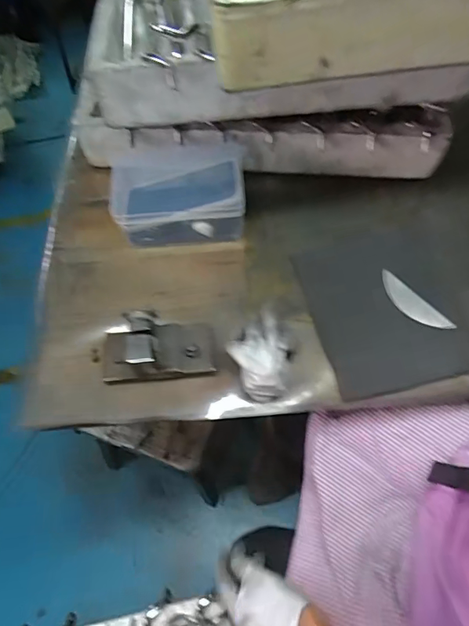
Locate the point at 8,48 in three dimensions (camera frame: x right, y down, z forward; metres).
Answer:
(-1.160, -1.358, 2.155)

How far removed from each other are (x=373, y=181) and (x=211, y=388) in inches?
16.14

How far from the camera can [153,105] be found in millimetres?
544

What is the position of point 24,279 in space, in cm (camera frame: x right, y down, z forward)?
(-80.0, -13.1, 165.2)

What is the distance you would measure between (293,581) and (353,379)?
10.51 inches

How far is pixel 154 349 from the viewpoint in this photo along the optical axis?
485mm

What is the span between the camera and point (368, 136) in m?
0.60

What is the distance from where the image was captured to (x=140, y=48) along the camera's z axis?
1.989 feet

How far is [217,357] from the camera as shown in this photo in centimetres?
53.5

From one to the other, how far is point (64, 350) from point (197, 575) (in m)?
0.89

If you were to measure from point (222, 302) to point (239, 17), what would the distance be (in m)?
0.33

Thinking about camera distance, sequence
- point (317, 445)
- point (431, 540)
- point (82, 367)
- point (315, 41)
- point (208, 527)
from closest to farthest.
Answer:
point (315, 41), point (431, 540), point (82, 367), point (317, 445), point (208, 527)

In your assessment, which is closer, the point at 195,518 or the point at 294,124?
the point at 294,124

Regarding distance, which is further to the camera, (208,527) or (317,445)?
(208,527)

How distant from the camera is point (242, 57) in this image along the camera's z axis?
0.38 meters

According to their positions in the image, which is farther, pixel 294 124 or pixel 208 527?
pixel 208 527

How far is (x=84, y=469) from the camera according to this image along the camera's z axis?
1.26 meters

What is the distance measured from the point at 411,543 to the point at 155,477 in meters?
0.92

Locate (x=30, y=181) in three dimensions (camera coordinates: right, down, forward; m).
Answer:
(-0.913, -0.589, 1.918)

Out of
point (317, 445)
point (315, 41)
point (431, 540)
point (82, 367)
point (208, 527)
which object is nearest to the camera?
point (315, 41)

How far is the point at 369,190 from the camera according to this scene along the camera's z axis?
2.213 ft

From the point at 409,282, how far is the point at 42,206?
73.16 inches

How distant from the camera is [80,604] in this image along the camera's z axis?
113.0 centimetres
